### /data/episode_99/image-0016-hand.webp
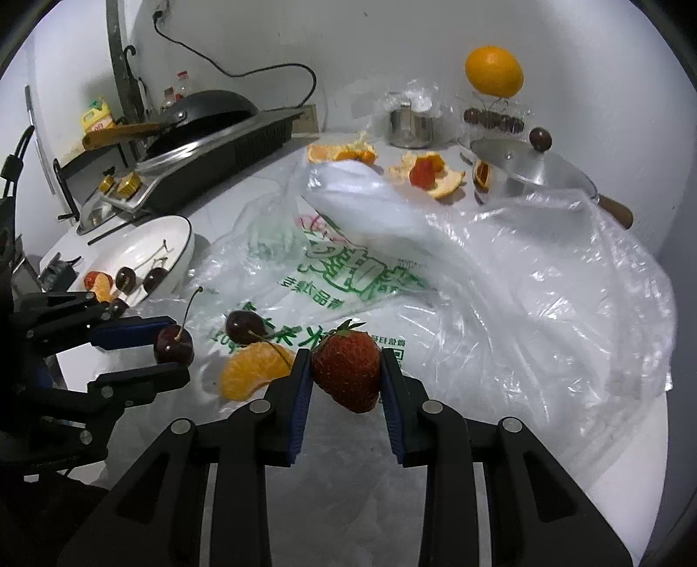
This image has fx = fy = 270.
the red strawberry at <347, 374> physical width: 3.0 cm
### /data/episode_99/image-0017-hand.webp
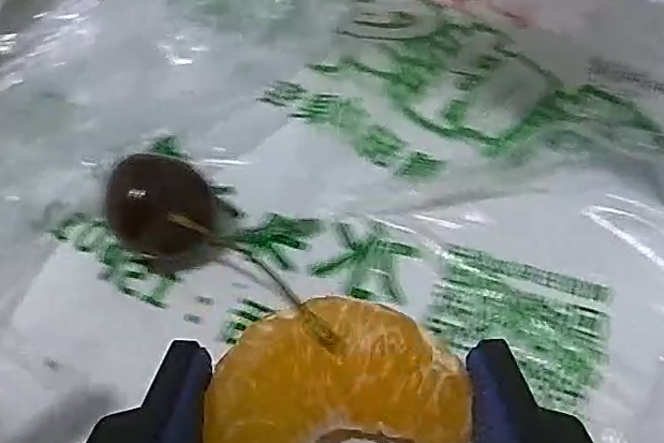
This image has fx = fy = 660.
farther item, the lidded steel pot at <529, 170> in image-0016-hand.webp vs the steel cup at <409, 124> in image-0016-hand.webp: The steel cup
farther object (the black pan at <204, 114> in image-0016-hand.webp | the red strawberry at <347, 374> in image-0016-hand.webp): The black pan
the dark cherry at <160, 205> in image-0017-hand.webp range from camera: 14.5 cm
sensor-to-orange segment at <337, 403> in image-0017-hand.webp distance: 11.8 cm
